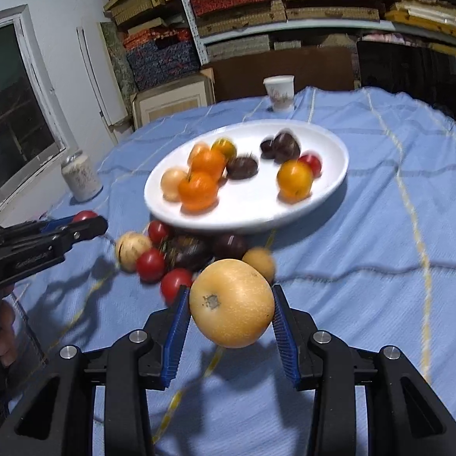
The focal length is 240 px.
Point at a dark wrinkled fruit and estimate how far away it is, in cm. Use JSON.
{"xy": [241, 168], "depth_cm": 29.3}
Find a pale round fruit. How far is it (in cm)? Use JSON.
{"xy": [230, 300], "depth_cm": 10.1}
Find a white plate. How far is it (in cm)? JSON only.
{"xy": [250, 206], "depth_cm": 26.0}
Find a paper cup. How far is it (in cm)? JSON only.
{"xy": [280, 86], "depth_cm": 47.2}
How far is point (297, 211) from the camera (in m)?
0.198
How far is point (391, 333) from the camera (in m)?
0.127
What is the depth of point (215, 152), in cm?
28.5
